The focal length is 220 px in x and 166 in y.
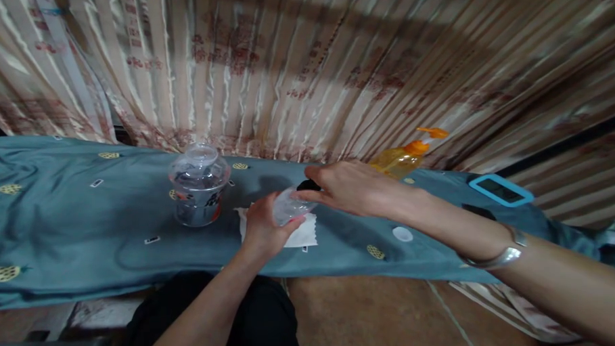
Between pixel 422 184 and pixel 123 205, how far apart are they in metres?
0.850

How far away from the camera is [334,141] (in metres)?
1.049

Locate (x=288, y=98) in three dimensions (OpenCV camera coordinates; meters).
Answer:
(-0.079, -0.395, 0.846)

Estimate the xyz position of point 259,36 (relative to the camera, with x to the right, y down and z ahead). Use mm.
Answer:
(-154, -585, 651)

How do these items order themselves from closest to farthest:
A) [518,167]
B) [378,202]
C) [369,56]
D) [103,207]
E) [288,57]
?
[378,202], [103,207], [288,57], [369,56], [518,167]

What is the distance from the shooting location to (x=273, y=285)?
376mm

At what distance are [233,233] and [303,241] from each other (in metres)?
0.144

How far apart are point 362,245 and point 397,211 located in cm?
32.5

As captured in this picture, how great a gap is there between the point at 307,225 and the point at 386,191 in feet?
0.949

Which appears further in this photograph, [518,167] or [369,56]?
[518,167]

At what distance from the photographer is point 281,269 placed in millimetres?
394

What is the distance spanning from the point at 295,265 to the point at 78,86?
1028 mm

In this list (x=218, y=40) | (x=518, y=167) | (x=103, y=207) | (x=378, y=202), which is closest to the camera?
(x=378, y=202)

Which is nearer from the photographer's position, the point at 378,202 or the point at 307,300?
the point at 378,202

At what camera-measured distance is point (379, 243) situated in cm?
52.9

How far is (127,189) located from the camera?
14.98 inches

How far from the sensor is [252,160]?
0.584 metres

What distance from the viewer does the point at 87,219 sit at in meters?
0.313

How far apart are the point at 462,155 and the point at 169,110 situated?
154.0 cm

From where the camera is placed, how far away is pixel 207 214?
1.160 ft

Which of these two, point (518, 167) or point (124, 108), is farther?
point (518, 167)

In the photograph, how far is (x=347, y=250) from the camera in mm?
485

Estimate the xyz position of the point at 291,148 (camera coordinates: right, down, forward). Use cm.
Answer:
(-7.8, -15.2, 101.7)
